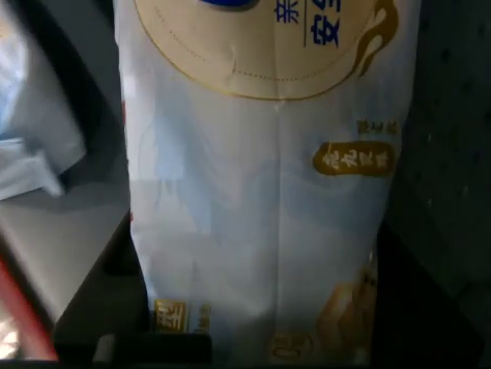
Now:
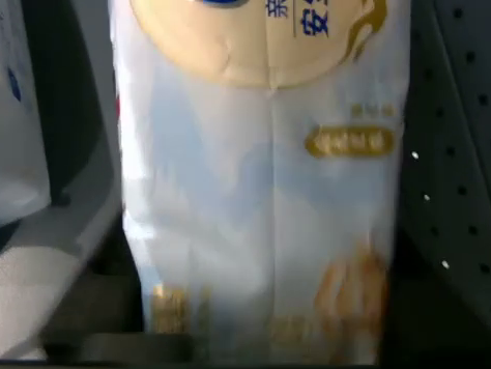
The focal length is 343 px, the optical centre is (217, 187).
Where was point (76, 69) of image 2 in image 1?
[73, 64]
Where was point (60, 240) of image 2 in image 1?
[101, 172]
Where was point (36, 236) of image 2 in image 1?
[86, 174]
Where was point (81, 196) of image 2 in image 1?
[105, 141]
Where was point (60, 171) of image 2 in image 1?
[86, 130]
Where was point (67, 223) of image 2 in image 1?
[102, 160]
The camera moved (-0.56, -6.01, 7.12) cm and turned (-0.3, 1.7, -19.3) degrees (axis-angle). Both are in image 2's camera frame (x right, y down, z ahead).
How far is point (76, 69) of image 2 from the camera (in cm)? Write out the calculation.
Match in image 1: (73, 64)
Lens distortion: small
With the camera's turn undone = (73, 64) rotated by (0.3, -1.7, 19.3) degrees = (111, 18)
Shift in y = 18 - 69 = -51 px
Pixels from centre = 18 - 187 = -169 px
Depth = (focal length * move down - pixels from centre * move ahead) / shift = (343 * (-6.01) - (-169) * 7.12) / (-51) = (-2061.43 - (-1203.28)) / (-51) = -858.15 / (-51) = 16.8 cm
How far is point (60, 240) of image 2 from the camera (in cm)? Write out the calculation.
Match in image 1: (101, 172)
Lens distortion: small
With the camera's turn undone = (101, 172) rotated by (0.3, -1.7, 19.3) degrees = (102, 130)
Shift in y = 130 - 240 = -110 px
Pixels from centre = 130 - 187 = -57 px
Depth = (focal length * move down - pixels from centre * move ahead) / shift = (343 * (-6.01) - (-57) * 7.12) / (-110) = (-2061.43 - (-405.84)) / (-110) = -1655.59 / (-110) = 15.1 cm
